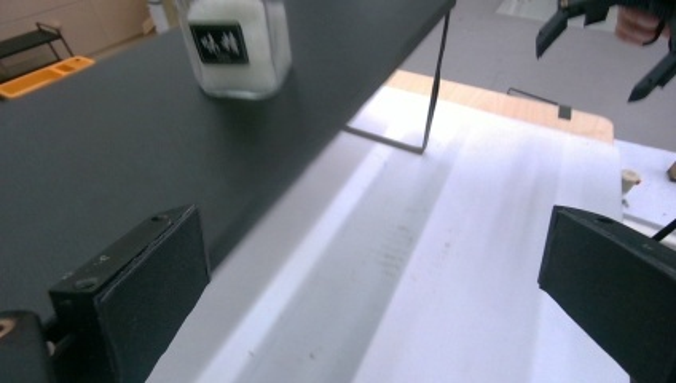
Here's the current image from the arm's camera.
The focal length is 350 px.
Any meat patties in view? no
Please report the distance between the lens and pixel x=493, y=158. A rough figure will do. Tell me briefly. Maybe 0.46 metres.
